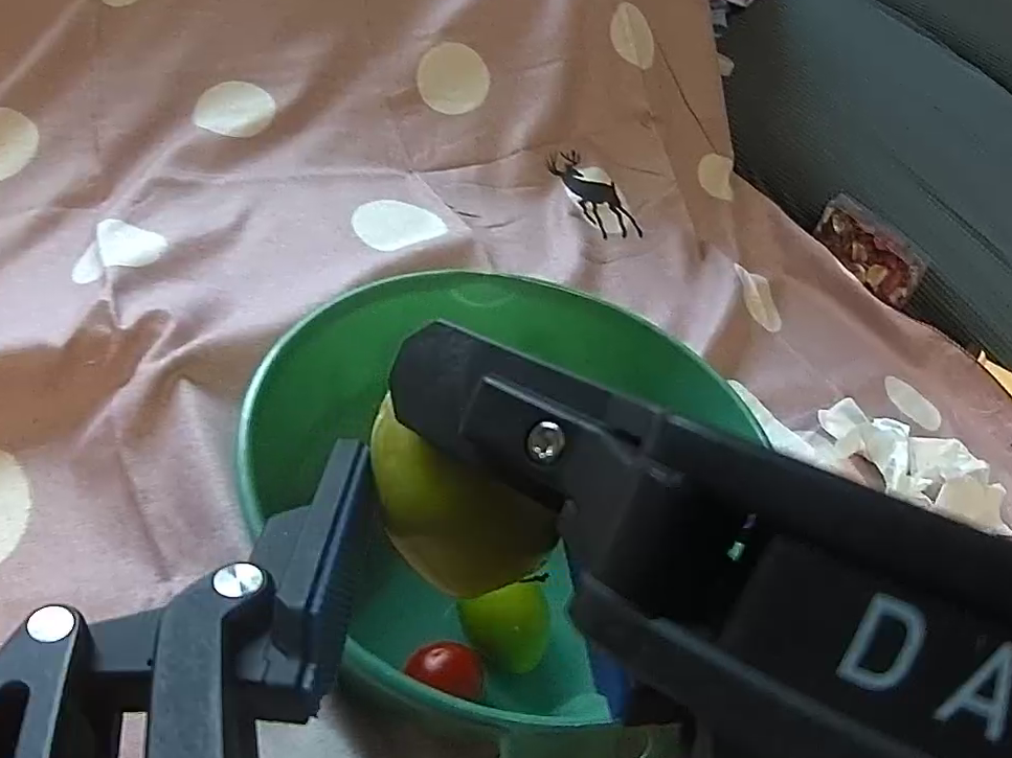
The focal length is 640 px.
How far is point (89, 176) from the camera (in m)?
0.384
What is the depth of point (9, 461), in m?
0.226
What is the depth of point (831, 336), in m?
0.517
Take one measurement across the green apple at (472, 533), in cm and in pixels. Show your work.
Real size ≈ 3.3 cm
Edge pixels: (371, 461), (528, 573)
Size in pixels = √((528 - 371)² + (573 - 461)²) = 193 px
